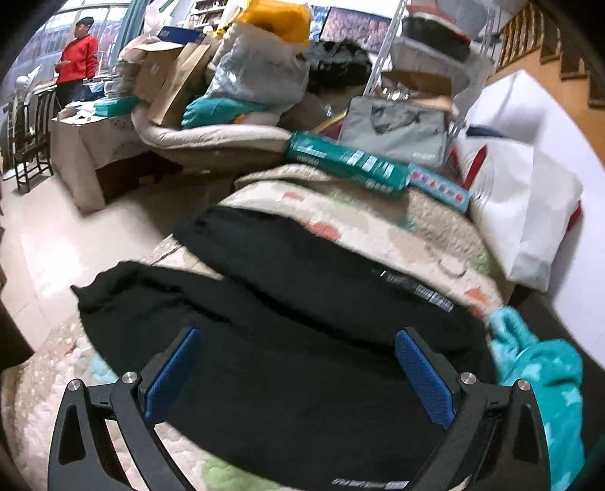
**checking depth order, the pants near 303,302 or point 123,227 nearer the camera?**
pants near 303,302

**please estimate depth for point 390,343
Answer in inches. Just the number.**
9.3

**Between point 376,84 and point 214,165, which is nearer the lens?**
point 214,165

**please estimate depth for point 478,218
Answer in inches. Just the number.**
19.4

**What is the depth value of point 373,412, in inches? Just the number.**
7.4

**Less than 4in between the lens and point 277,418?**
no

